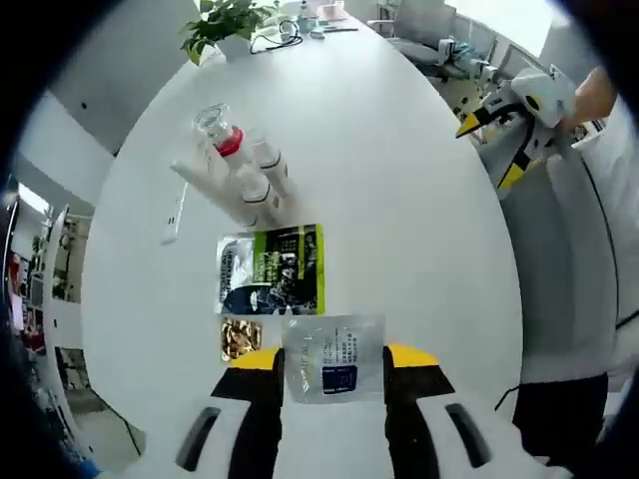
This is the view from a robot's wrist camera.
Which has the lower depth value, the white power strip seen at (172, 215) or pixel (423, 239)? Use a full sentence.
Of the white power strip seen at (172, 215) and pixel (423, 239), the lower depth value goes to pixel (423, 239).
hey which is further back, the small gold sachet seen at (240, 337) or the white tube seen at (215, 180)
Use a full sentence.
Of the small gold sachet seen at (240, 337) and the white tube seen at (215, 180), the one farther from the camera is the small gold sachet.
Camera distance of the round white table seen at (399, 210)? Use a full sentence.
The round white table seen at (399, 210) is at a depth of 28.1 centimetres.
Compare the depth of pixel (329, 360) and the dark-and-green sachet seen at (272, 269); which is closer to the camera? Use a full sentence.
In the comparison between pixel (329, 360) and the dark-and-green sachet seen at (272, 269), the closer to the camera is pixel (329, 360).
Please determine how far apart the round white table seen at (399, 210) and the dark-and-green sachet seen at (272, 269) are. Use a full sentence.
In the real scene, the round white table seen at (399, 210) and the dark-and-green sachet seen at (272, 269) are separated by 19.3 centimetres, point to point.
